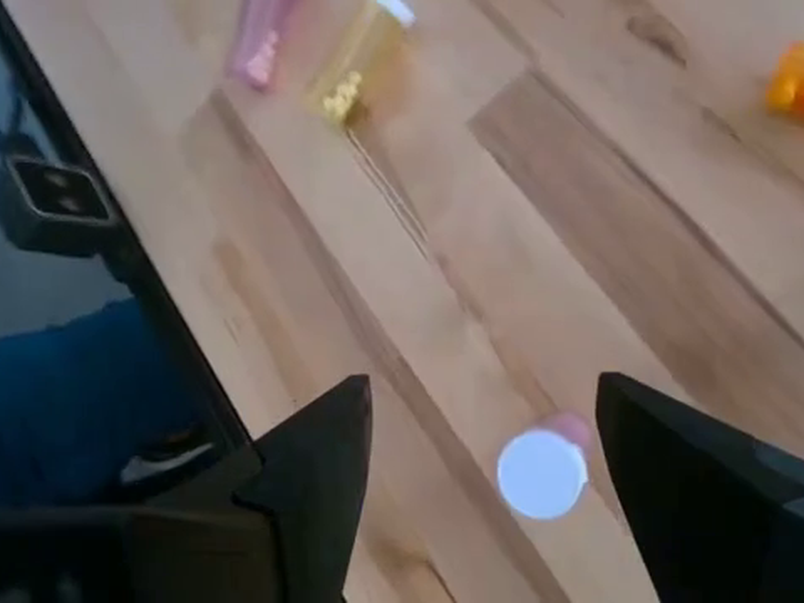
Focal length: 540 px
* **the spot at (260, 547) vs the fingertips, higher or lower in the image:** Lower.
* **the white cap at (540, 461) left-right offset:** Right by 2.0 cm.
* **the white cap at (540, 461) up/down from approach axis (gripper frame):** Down by 4.9 cm.
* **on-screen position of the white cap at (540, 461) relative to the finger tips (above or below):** Below.
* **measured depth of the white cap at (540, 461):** 16.7 cm.
